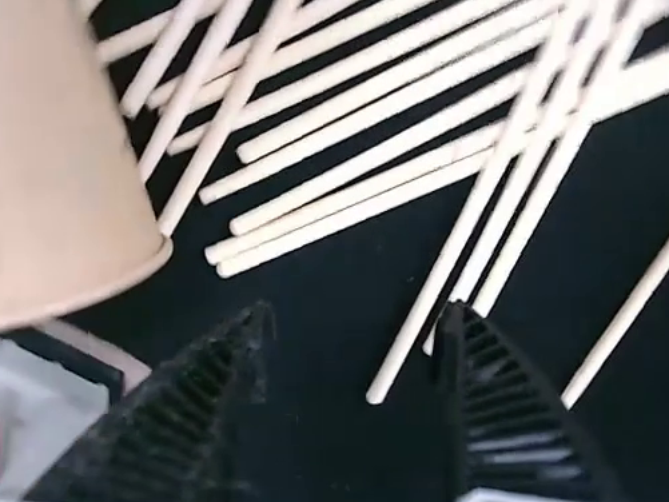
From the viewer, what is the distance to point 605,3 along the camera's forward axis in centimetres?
18.6

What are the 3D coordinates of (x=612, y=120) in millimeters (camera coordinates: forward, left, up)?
(197, -91, 42)

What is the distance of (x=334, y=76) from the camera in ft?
0.59

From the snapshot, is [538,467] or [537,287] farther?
[537,287]

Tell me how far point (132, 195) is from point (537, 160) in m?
0.13

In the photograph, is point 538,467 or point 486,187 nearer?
point 538,467

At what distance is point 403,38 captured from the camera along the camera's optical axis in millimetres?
181

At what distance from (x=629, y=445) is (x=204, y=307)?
0.17m

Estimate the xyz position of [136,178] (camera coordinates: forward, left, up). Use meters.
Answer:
(0.154, 0.050, 0.019)

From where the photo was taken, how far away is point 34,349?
19.5 centimetres

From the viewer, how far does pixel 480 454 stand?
3.60 inches

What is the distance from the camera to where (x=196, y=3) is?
0.559ft

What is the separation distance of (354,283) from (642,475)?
149 millimetres

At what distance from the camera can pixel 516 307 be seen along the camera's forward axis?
0.701ft

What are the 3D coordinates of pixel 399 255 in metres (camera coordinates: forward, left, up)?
(0.202, -0.022, -0.002)

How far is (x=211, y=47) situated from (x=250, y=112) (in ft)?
0.07

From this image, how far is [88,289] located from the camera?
0.438 feet

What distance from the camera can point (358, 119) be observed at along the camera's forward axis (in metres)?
0.19

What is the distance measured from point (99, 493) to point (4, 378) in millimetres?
128

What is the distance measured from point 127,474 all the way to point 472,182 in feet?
0.47
